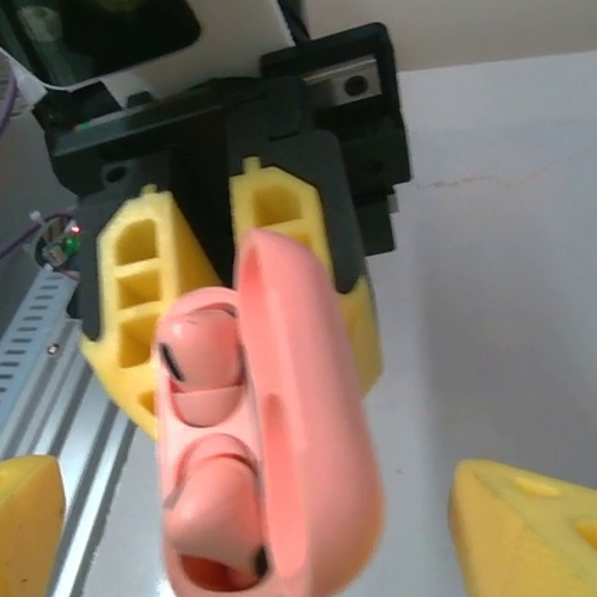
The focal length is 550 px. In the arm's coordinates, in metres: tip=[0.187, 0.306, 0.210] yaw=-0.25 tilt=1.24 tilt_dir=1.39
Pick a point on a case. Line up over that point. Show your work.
Case: at (329, 427)
Going straight down, the gripper lands at: (256, 483)
Error right in the picture: about 0.014 m
Error up in the picture: about -0.003 m
Picture right, in the arm's axes = (cos(yaw), sin(yaw)) = (cos(-0.25), sin(-0.25)) = (0.969, -0.247)
Picture up, in the arm's axes = (-sin(yaw), cos(yaw)) = (0.247, 0.969)
Move = error right * picture right + error up * picture up = 0.014 * (0.969, -0.247) + (-0.003) * (0.247, 0.969) = (0.013, -0.006) m
Goal = tip + move = (0.187, 0.306) + (0.013, -0.006) = (0.200, 0.300) m
Distance to move = sqrt(0.013^2 + (-0.006)^2) = 0.014 m
Lined up before moving (within 0.02 m)? 0.014 < 0.02, so yes
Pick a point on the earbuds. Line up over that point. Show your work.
Earbuds: at (202, 350)
Going straight down, the gripper lands at: (256, 483)
Error right in the picture: about -0.007 m
Error up in the picture: about 0.020 m
Picture right, in the arm's axes = (cos(yaw), sin(yaw)) = (cos(-0.25), sin(-0.25)) = (0.969, -0.247)
Picture up, in the arm's axes = (-sin(yaw), cos(yaw)) = (0.247, 0.969)
Move = error right * picture right + error up * picture up = -0.007 * (0.969, -0.247) + 0.020 * (0.247, 0.969) = (-0.002, 0.021) m
Goal = tip + move = (0.187, 0.306) + (-0.002, 0.021) = (0.185, 0.327) m
Distance to move = sqrt((-0.002)^2 + 0.021^2) = 0.021 m
Lined up before moving (within 0.02 m)? 0.021 >= 0.02, so no
